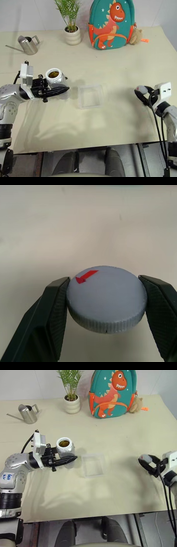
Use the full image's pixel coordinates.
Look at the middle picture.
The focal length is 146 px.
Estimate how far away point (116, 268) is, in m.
0.098
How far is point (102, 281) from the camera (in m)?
0.088
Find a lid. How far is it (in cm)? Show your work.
Position in the image: (106, 299)
Edge pixels: (67, 299), (146, 299)
Apparent span = 146 - 67 = 79 px
Actual span ≈ 4.4 cm
Depth = focal length * actual span / apparent span = 146 * 4.4 / 79 = 8.1 cm
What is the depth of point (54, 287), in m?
0.076
